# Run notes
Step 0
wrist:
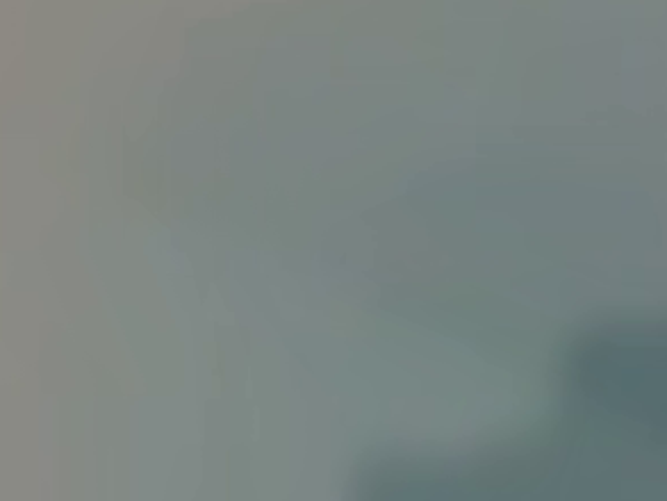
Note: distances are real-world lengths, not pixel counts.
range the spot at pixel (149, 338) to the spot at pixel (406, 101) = 0.061m
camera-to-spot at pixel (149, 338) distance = 0.243m
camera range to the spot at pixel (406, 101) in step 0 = 0.247m
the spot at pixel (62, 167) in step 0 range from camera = 0.252m
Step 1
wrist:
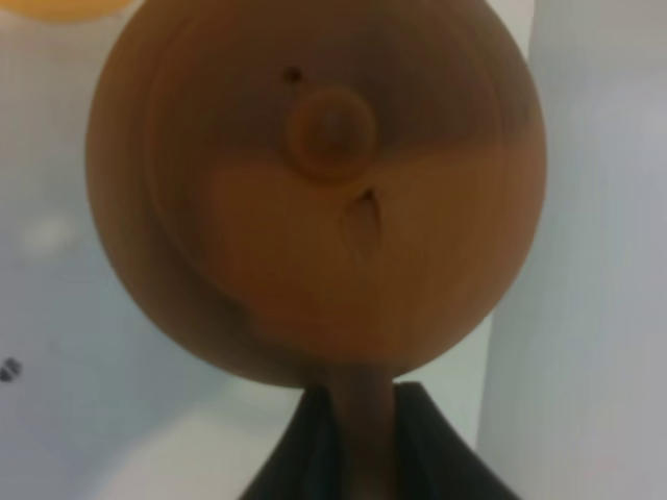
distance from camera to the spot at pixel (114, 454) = 0.192m
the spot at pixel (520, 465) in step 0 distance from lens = 0.229m
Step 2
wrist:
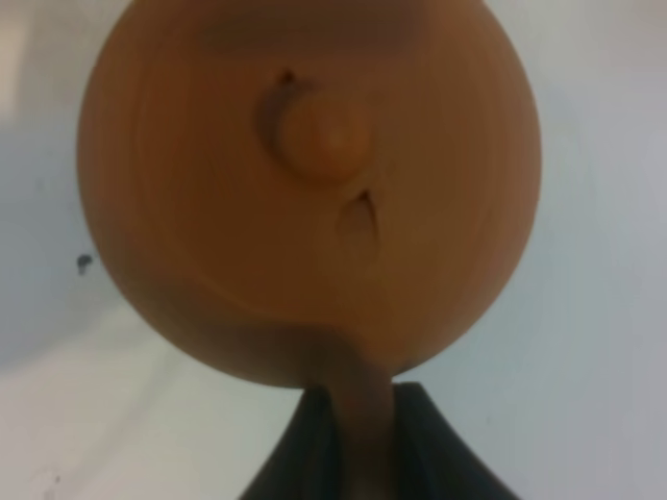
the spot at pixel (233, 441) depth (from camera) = 0.306m
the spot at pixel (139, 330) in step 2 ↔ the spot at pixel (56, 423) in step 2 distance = 0.042m
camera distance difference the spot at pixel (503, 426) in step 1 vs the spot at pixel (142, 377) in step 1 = 0.163m
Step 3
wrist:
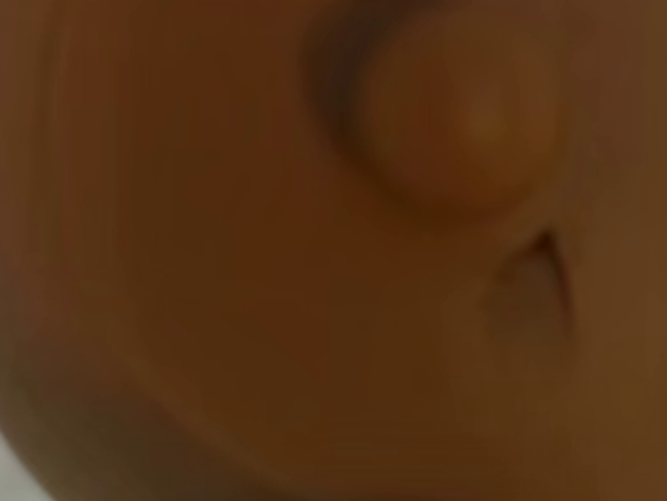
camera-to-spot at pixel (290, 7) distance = 0.138m
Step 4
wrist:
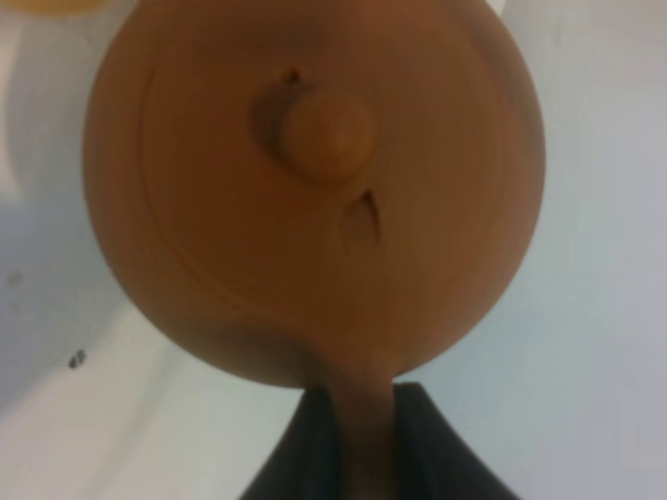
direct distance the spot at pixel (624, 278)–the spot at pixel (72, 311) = 0.291m
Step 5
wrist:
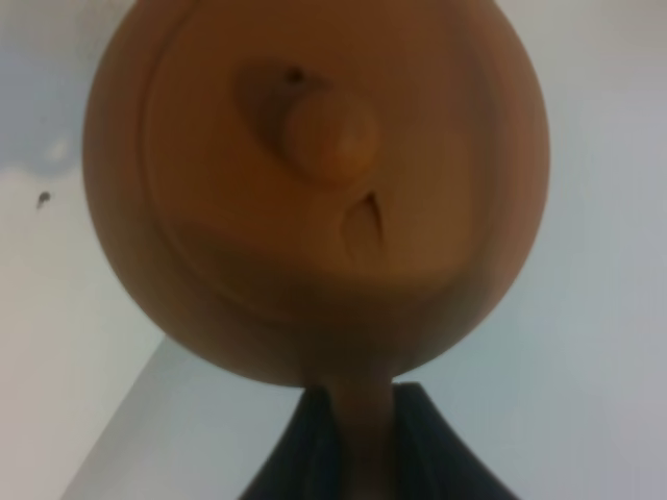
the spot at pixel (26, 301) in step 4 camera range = 0.170m
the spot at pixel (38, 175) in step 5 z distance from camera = 0.235m
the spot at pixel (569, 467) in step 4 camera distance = 0.383m
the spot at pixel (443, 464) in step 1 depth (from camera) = 0.087m
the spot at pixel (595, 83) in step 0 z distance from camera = 0.251m
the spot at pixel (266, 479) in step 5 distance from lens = 0.085m
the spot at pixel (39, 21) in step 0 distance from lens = 0.259m
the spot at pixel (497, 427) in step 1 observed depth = 0.358m
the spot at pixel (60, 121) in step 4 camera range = 0.157m
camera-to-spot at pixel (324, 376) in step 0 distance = 0.235m
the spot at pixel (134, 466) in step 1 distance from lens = 0.199m
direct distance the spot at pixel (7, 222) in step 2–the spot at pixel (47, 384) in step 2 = 0.061m
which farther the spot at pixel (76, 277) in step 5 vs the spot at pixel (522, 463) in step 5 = the spot at pixel (522, 463) in step 5
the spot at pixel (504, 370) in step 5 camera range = 0.414m
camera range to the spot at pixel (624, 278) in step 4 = 0.355m
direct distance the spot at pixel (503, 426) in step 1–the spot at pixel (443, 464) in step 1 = 0.290m
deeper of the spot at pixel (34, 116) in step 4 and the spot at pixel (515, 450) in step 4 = the spot at pixel (515, 450) in step 4
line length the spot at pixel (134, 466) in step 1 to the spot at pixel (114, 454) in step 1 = 0.010m
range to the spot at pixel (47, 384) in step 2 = 0.211m
